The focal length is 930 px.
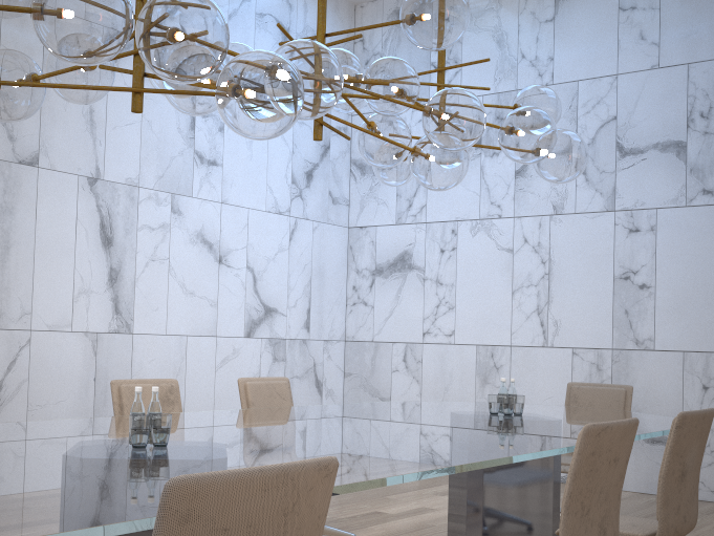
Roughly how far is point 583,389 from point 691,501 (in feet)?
9.10

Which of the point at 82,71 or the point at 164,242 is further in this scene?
the point at 164,242

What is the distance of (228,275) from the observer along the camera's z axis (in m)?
8.73

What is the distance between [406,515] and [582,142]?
3172 mm

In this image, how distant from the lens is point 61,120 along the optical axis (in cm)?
726

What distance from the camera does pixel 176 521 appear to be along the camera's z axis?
5.30 ft

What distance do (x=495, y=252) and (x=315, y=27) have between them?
3.06 meters

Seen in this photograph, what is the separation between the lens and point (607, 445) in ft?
10.5

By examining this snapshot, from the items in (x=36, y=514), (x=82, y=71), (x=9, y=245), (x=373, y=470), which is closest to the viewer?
(x=36, y=514)

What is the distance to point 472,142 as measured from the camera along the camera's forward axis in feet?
13.6

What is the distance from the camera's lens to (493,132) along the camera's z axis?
30.6ft

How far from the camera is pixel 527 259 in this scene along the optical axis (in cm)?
900

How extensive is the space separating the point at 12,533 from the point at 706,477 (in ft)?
23.5

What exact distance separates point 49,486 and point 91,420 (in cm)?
195

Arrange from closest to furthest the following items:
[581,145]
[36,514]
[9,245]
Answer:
[36,514] < [581,145] < [9,245]

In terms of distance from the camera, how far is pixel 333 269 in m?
10.1

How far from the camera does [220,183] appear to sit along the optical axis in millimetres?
8683

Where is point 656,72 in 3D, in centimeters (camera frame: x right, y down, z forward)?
(266, -173, 842)

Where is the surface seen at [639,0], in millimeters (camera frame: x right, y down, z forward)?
(2539, -2407, 8580)

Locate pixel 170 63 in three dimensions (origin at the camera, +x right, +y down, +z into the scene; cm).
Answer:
(-55, -60, 274)

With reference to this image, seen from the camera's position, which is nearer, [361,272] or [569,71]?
[569,71]

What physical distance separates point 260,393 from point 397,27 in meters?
5.55

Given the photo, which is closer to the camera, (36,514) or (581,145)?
(36,514)
